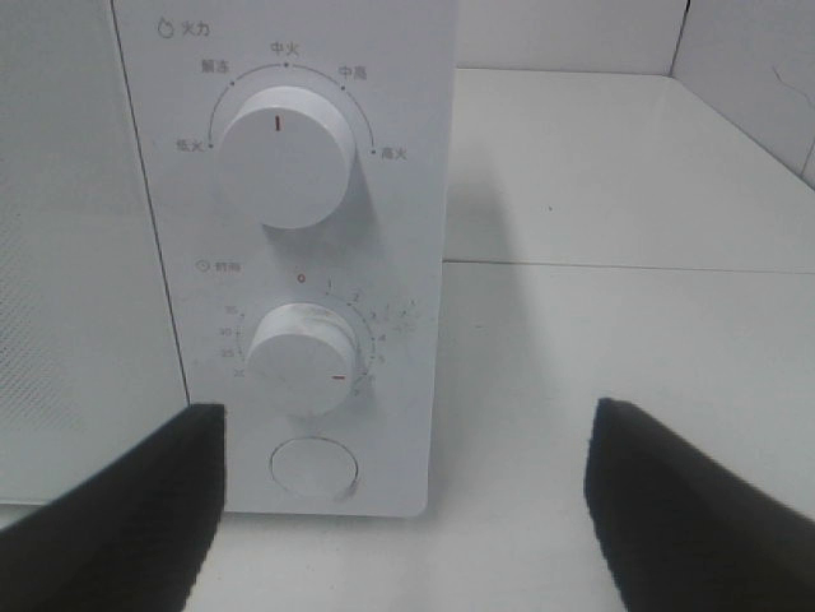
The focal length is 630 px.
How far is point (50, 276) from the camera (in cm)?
21.6
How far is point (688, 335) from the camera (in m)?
0.429
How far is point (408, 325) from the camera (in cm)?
22.2
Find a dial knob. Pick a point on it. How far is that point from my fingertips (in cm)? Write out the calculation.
Where the fingertips would meet: pixel (408, 447), depth ≈ 12.0 cm
Dial knob: pixel (287, 149), depth ≈ 17.3 cm
Forward = object depth − fingertip depth = 17.3 − 12.0 = 5.3 cm
Right of the fingertips ≈ -3.3 cm
Down from the fingertips ≈ -6.7 cm
Straight-line distance = √(forward² + right² + down²) = √(5.3² + (-3.3)² + (-6.7)²) = 9.2 cm
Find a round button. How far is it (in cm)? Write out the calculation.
Location: (310, 466)
Opposite edges: (271, 463), (357, 471)
Span in pixels = √((357 − 271)² + (471 − 463)²) = 86 px
Real span ≈ 3.5 cm
Depth = focal length × real span ÷ span in pixels = 630 × 3.5 ÷ 86 = 25.6 cm
